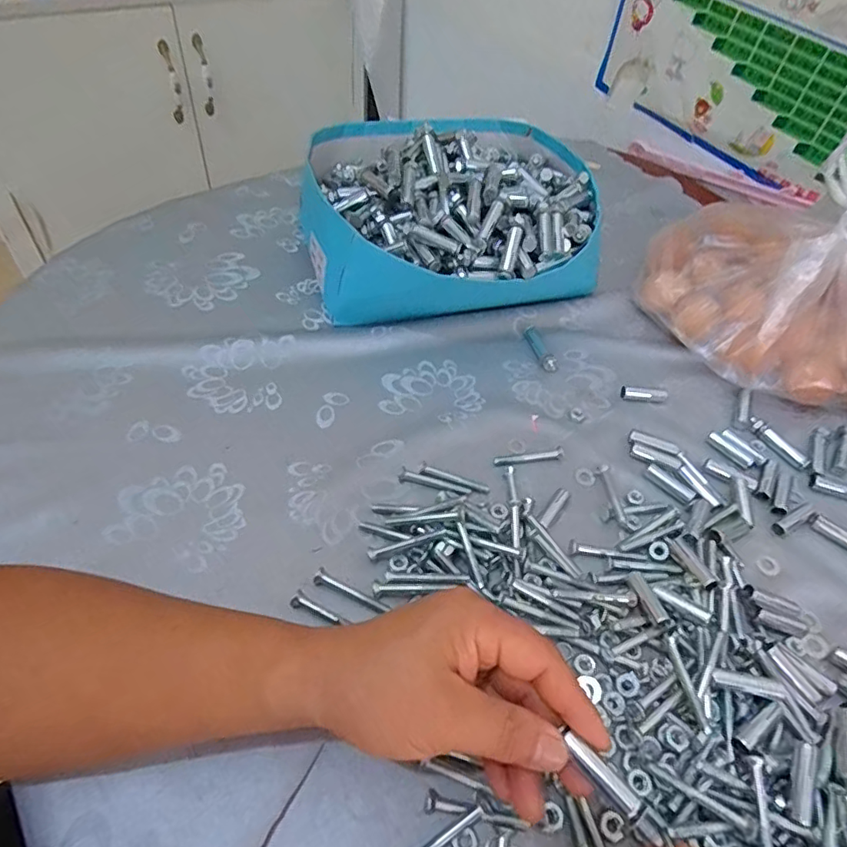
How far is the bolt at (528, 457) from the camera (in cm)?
44.7
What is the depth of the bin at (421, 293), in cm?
56.9
